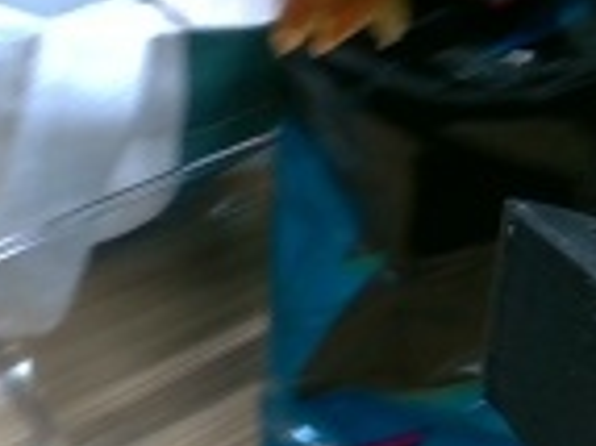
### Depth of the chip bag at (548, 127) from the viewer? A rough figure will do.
16 cm

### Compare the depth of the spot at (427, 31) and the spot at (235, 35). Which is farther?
The spot at (235, 35)

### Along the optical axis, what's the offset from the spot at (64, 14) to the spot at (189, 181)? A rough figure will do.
-16 cm

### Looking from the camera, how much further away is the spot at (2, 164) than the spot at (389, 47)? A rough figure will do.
3 cm

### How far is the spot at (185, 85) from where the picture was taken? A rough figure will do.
21 cm

